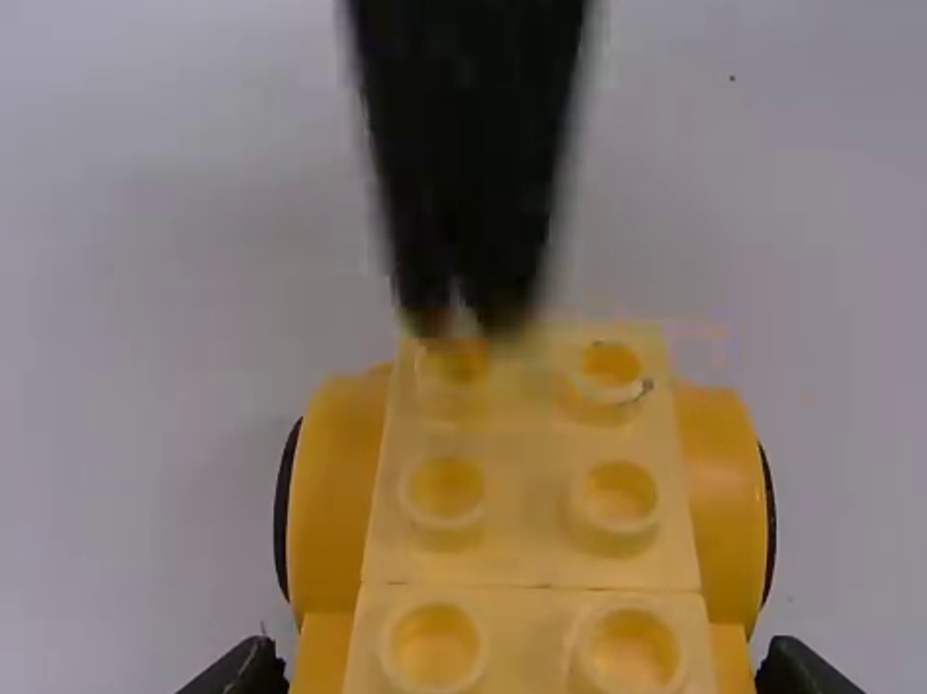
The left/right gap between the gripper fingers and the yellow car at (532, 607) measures 0.2 centimetres to the right.
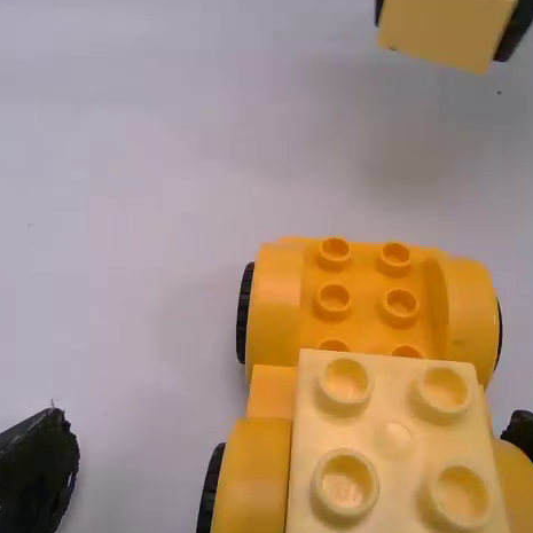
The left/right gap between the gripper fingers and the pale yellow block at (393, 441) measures 1.7 centimetres to the right.
